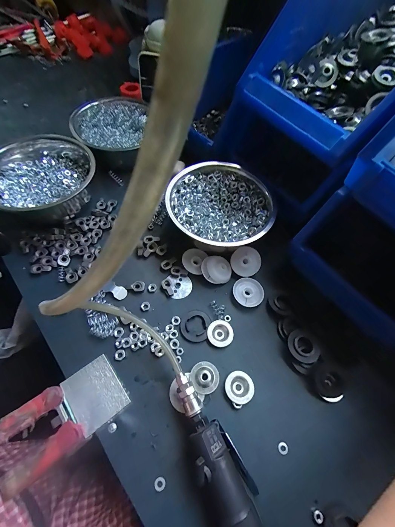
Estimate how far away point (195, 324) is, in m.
0.35
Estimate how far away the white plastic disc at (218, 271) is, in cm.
38.5
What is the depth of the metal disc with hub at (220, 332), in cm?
34.4
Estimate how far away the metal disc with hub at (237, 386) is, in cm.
31.2
